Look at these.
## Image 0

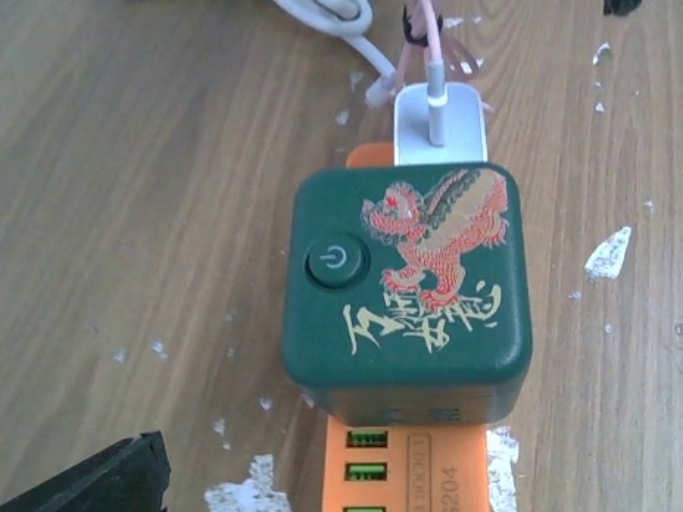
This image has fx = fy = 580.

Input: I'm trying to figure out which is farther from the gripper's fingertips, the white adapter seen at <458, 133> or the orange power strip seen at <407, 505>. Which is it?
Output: white adapter
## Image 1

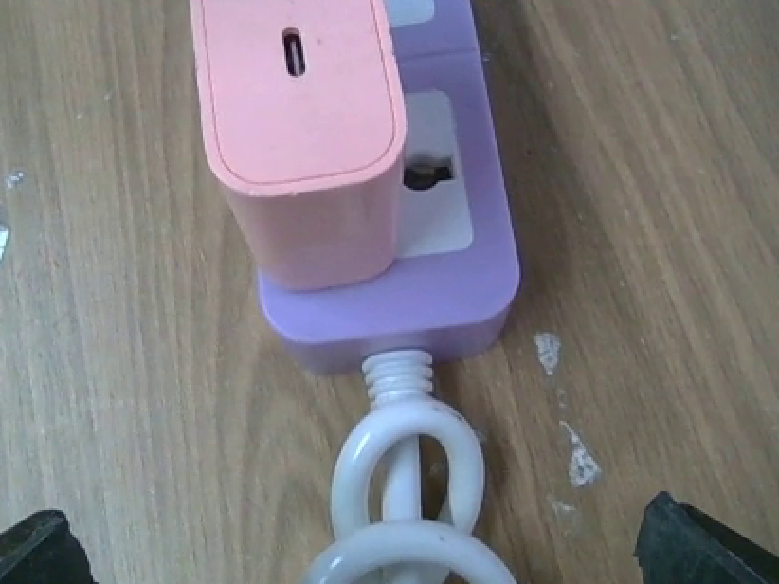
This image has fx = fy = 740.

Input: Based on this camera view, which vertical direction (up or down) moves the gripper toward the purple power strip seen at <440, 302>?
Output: up
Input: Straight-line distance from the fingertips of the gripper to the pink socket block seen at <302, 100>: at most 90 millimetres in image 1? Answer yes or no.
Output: Yes
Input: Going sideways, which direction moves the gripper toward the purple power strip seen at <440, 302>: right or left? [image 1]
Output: right
